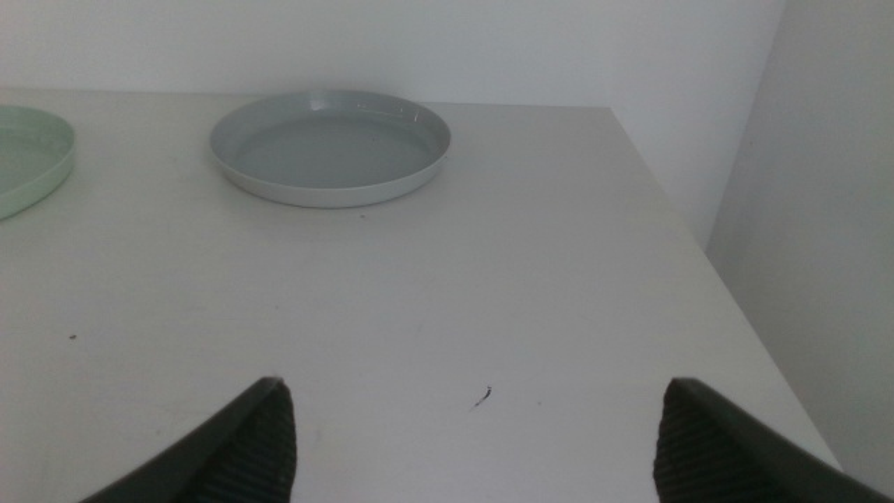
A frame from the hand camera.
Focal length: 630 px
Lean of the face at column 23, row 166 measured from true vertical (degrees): 89
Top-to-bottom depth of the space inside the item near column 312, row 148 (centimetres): 2
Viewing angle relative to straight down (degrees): 55
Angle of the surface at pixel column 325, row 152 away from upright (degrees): 89
